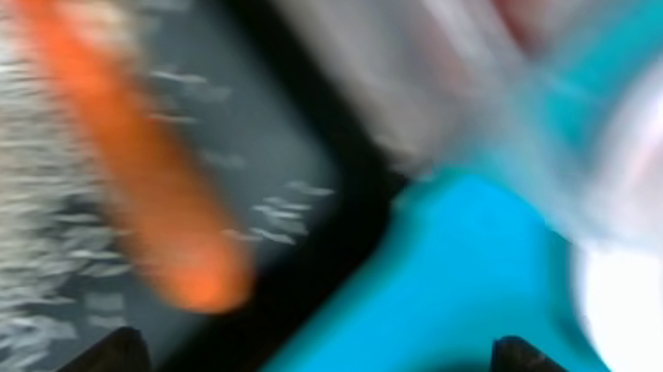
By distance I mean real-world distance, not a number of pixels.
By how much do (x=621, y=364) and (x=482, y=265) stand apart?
0.308 feet

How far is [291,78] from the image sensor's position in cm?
19.9

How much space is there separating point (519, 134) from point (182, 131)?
143 millimetres

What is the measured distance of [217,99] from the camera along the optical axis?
0.625 feet

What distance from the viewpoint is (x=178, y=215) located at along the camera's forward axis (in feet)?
0.635

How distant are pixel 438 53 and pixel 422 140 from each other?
0.034 meters

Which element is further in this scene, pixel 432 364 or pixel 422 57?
pixel 432 364

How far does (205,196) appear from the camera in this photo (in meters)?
0.196

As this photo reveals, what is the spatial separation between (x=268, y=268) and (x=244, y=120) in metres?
0.056

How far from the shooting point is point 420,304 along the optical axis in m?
0.247

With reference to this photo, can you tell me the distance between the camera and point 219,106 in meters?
0.191

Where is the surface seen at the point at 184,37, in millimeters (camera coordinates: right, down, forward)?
(-47, -48, 181)

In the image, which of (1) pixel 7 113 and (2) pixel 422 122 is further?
(2) pixel 422 122

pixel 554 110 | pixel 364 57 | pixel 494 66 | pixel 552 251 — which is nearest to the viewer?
pixel 364 57

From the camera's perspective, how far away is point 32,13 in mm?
160

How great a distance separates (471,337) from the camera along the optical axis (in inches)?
10.43

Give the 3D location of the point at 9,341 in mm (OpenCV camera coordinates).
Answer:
(-101, 48, 179)

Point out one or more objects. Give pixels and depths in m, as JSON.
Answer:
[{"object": "carrot", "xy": [108, 163], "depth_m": 0.179}]
